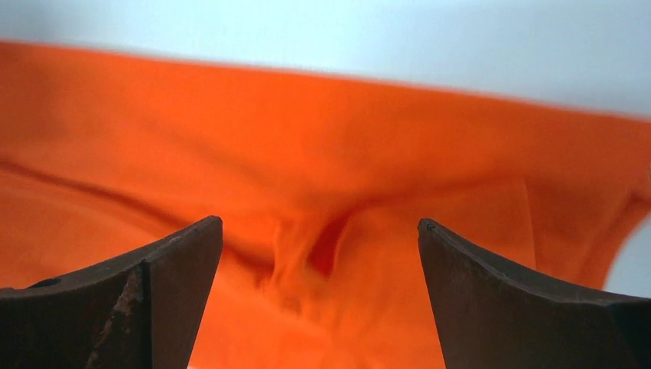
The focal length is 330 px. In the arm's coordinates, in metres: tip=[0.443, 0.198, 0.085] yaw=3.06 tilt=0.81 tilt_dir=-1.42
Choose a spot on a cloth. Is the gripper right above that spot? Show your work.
Cloth: pixel (150, 144)
Going straight down, the gripper lands at: (349, 203)
Gap right in the image ≈ -0.147 m
Gap up in the image ≈ 0.040 m
Image right, in the arm's axes = (cos(yaw), sin(yaw)) = (cos(3.06), sin(3.06)) = (-0.997, 0.082)
Image up, in the arm's axes = (-sin(yaw), cos(yaw)) = (-0.082, -0.997)
Move = gap right × image right + gap up × image up = -0.147 × (-0.997, 0.082) + 0.040 × (-0.082, -0.997) = (0.143, -0.052) m
New position = tip + move = (0.443, 0.198) + (0.143, -0.052) = (0.586, 0.146) m
Length of the move = √(0.143² + (-0.052)²) = 0.152 m
Lined up (within 0.02 m)? 0.152 ≥ 0.02, so no
